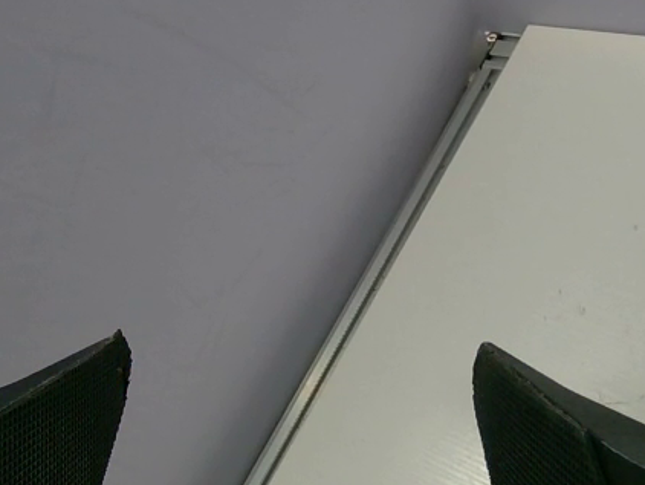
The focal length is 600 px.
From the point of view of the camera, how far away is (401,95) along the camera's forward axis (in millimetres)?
545

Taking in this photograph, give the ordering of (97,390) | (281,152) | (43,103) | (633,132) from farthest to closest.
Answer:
(633,132), (281,152), (43,103), (97,390)

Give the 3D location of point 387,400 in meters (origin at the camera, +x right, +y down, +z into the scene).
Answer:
(0.049, 0.120, 0.448)

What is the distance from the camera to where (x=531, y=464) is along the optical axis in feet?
0.341

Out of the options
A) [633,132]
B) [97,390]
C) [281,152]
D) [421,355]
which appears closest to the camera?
[97,390]

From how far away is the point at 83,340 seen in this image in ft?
1.073

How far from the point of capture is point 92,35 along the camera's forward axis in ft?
0.950

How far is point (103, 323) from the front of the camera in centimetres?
33.5

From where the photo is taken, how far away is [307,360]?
0.524 m

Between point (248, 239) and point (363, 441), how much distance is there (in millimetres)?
171

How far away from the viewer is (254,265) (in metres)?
0.434

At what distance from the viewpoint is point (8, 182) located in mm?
273

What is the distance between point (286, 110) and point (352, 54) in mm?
86

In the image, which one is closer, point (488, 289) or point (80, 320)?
point (80, 320)

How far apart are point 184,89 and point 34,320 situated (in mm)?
149

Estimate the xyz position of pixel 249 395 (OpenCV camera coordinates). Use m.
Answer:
(-0.057, 0.121, 0.467)

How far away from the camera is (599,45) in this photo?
1.843 feet

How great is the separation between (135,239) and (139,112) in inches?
2.76

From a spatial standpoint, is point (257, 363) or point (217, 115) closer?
point (217, 115)

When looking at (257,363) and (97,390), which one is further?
(257,363)

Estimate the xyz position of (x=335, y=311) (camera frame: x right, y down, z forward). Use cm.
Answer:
(1.2, 6.3, 54.0)

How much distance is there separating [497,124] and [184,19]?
1.069 ft

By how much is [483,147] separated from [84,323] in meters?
0.378
